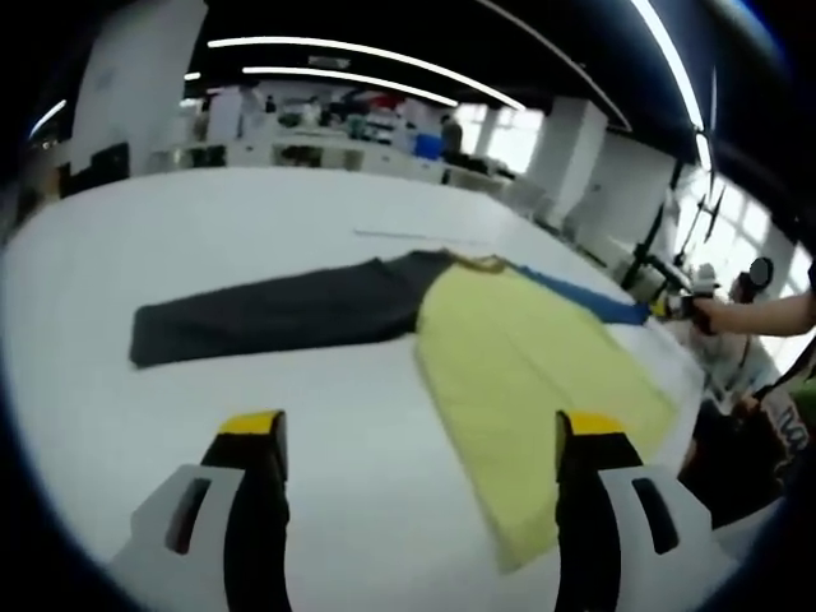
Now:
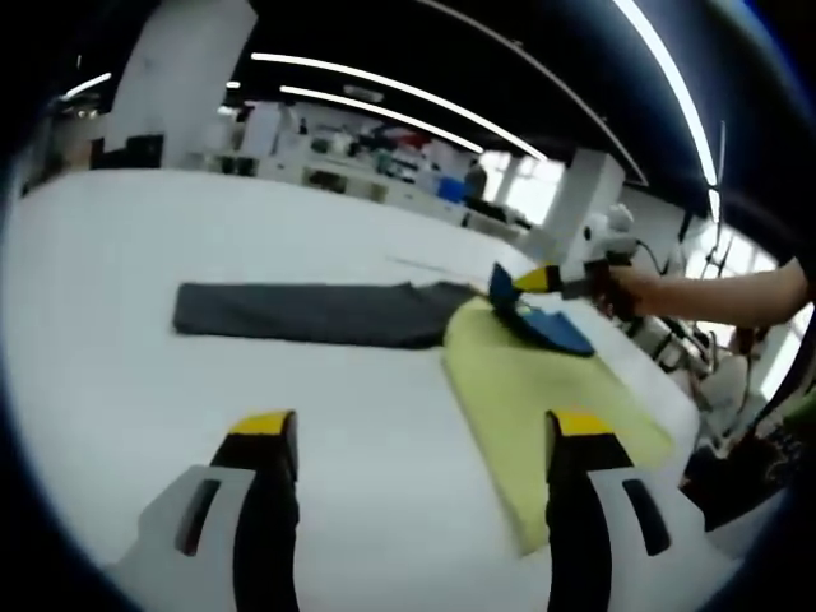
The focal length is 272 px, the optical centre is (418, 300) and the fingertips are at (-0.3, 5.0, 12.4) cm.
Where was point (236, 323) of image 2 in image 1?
[196, 343]
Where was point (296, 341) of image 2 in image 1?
[259, 352]
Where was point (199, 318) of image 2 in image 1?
[157, 345]
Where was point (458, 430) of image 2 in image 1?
[434, 429]
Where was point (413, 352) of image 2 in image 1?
[384, 343]
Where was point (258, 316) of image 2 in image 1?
[218, 331]
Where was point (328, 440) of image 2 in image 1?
[300, 452]
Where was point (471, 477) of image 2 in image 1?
[451, 483]
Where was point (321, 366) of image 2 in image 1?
[283, 378]
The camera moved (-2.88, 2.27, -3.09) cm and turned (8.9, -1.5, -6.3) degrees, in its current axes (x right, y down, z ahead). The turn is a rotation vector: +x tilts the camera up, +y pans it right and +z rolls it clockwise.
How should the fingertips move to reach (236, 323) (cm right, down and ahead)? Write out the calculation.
Same point in image 1: (196, 343)
Lens distortion: too large to triangulate
Estimated depth ≈ 21.3 cm
Right of the camera ≈ -17.2 cm
Down from the camera ≈ 2.2 cm
From the fingertips = (right, down, depth) - fingertips = (-17.2, 2.2, 21.3) - (-0.3, 5.0, 12.4) = (-16.9, -2.8, 8.9) cm
Between the fingers? no
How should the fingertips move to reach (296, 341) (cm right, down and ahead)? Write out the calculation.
Same point in image 1: (259, 352)
Lens distortion: too large to triangulate
Estimated depth ≈ 23.0 cm
Right of the camera ≈ -11.3 cm
Down from the camera ≈ 3.8 cm
From the fingertips = (right, down, depth) - fingertips = (-11.3, 3.8, 23.0) - (-0.3, 5.0, 12.4) = (-11.0, -1.2, 10.6) cm
Between the fingers? no
